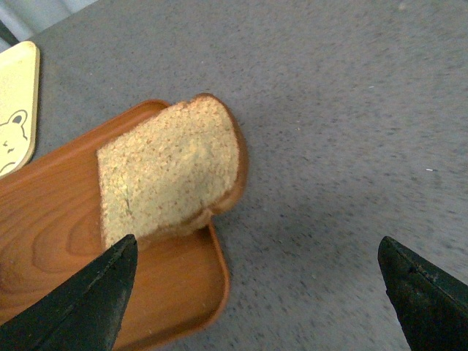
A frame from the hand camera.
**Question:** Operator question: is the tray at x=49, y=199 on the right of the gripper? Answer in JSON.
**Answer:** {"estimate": false}

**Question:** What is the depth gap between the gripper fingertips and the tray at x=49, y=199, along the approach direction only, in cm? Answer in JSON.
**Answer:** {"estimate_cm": 17.9}

